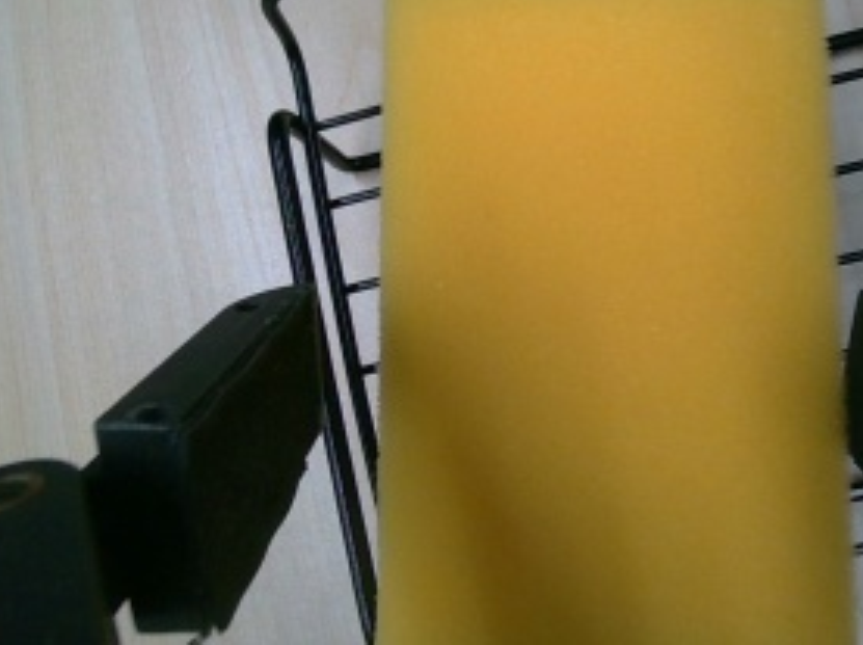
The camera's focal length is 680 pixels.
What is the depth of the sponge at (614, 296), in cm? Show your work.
Actual span ≈ 6.6 cm
Opposite edges: (381, 296), (833, 296)
Apparent span = 833 - 381 = 452 px
Depth = focal length · actual span / apparent span = 680 · 6.6 / 452 = 9.9 cm
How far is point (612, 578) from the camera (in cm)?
9.9
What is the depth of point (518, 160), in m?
0.106
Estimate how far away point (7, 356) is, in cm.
18.4
